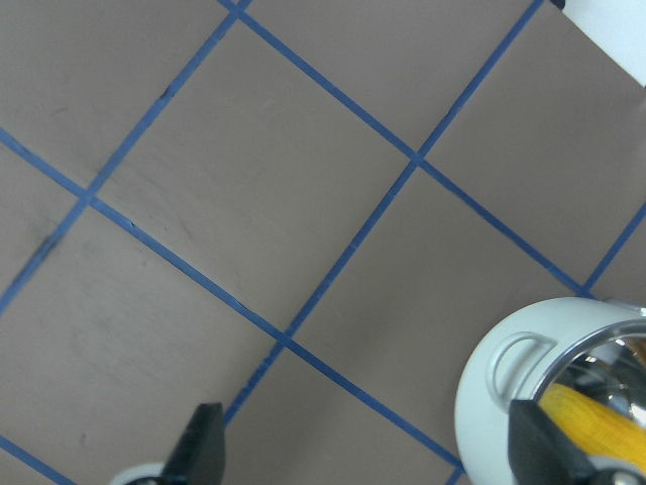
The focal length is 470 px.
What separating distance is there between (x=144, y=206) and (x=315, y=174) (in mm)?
174

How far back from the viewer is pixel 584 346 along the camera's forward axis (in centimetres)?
38.4

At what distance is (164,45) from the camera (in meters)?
0.464

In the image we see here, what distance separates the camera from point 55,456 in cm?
45.4

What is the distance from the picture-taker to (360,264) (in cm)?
49.2

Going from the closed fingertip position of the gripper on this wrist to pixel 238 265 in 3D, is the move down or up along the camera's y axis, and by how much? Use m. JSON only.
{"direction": "up", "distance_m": 0.035}

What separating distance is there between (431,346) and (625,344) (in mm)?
190

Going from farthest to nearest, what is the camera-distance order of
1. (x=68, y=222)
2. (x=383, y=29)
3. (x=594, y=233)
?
(x=594, y=233)
(x=383, y=29)
(x=68, y=222)

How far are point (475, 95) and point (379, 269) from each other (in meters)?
0.216

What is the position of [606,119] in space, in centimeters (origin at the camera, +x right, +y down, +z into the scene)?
(31.5, -13.8, 52.6)

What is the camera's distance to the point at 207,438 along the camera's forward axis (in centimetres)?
12.6

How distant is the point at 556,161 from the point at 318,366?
0.345m

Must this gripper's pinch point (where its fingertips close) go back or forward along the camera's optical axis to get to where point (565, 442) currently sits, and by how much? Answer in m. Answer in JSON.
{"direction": "back", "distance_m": 0.043}

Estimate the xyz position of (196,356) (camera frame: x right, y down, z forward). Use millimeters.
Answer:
(-132, 115, 471)

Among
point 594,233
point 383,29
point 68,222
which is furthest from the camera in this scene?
point 594,233

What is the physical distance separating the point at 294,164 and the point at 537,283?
297 mm

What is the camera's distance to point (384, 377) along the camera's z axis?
49.6 centimetres

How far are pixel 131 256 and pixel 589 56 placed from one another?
0.541m

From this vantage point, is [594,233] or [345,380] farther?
[594,233]

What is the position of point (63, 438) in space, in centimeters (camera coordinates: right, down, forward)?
(-25.9, 19.2, 45.5)

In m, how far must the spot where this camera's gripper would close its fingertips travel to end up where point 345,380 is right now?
0.341

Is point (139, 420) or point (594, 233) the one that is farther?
point (594, 233)

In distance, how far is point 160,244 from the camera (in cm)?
46.5

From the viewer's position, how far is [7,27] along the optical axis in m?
0.445

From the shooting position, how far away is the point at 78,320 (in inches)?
17.94

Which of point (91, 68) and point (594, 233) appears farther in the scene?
point (594, 233)

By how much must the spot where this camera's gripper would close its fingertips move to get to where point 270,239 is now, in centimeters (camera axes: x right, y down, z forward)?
(-7.1, -6.0, 31.9)
